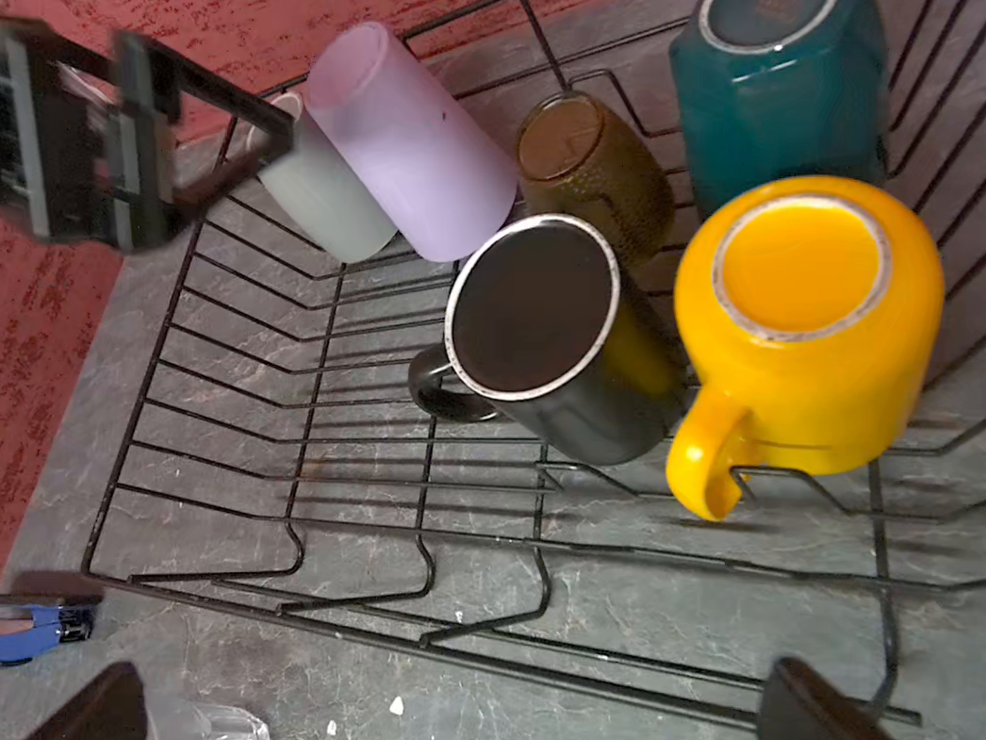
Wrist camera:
Prompt: Against the yellow mug at (808, 288), is the black mug at (563, 355) positioned right or left in this shot?
A. left
B. right
Response: A

Prompt: Can you tell me if the dish rack at (299, 504) is right or left of the black mug at (563, 355) in this shot?
A. right
B. left
Response: B

Prompt: If the yellow mug at (808, 288) stays put, does the dish rack at (299, 504) need a nudge closer to the camera or farther from the camera to meet it?
A. farther
B. closer
Response: B

Prompt: To end up at the dish rack at (299, 504), does the black mug at (563, 355) have to move farther from the camera or closer to it?
A. farther
B. closer
Response: A

Prompt: For moving the dish rack at (299, 504) to the black mug at (563, 355), state the direction in the image: up or down.
A. down
B. up
Response: B

